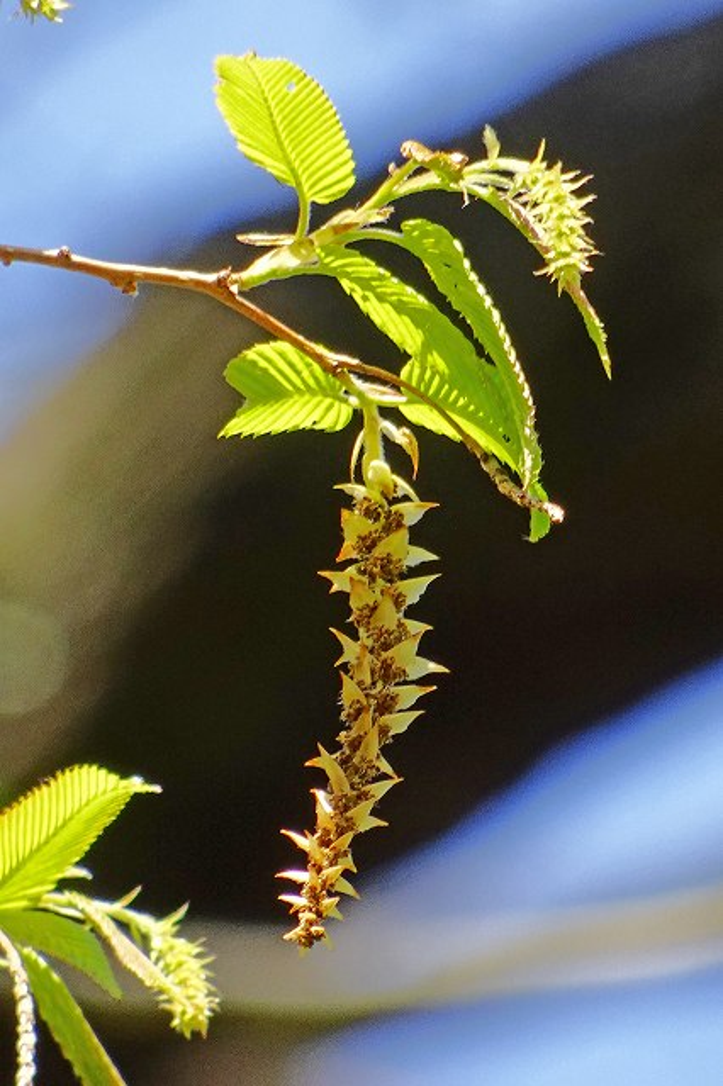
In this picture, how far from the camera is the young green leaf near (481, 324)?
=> approximately 7.2 in
